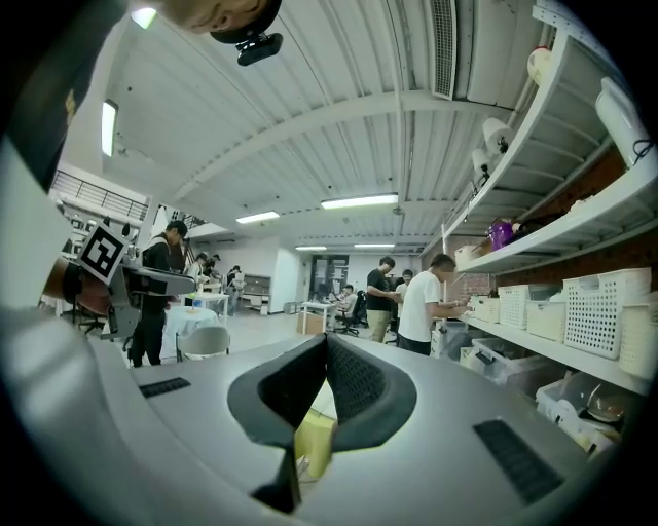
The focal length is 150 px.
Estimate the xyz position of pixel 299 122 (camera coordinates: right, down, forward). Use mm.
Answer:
(-301, -1374, 1263)

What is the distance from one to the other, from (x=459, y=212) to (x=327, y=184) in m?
2.380

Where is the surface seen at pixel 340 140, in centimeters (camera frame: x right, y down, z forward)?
(13.7, -142.5, 160.6)

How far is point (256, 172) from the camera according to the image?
86.34 inches

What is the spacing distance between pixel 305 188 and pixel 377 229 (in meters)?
2.457

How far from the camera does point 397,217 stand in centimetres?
340.2

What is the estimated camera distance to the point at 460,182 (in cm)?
189.3

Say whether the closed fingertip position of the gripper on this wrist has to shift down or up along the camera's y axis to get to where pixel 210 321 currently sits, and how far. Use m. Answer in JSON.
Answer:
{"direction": "down", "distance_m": 0.609}

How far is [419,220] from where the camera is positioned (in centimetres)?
338.9

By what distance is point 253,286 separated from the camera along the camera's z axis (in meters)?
4.468

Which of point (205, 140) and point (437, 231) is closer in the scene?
point (205, 140)

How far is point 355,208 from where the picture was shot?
10.178 ft

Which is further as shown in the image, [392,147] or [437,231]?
[437,231]

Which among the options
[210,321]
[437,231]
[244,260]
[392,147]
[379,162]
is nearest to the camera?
[210,321]

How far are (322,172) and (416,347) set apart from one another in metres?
2.506

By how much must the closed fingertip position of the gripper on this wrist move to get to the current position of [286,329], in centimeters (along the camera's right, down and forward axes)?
(-101.4, 162.8, 332.0)

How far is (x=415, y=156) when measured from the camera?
5.457ft

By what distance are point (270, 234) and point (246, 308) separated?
2.577 m

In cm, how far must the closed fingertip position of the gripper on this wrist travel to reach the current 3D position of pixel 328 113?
176.5

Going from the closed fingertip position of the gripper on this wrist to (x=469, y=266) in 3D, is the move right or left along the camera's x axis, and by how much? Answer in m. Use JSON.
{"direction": "right", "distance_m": 1.083}

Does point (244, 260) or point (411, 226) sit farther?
point (244, 260)

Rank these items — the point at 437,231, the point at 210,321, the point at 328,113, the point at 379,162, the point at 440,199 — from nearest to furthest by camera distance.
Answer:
the point at 328,113, the point at 210,321, the point at 379,162, the point at 440,199, the point at 437,231

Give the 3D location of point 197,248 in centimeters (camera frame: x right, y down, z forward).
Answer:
(-598.0, -47.1, 583.1)

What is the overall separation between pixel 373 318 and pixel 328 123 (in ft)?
8.135

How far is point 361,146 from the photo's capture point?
5.458ft

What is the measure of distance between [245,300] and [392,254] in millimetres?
5261

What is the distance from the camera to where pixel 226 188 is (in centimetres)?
255.0
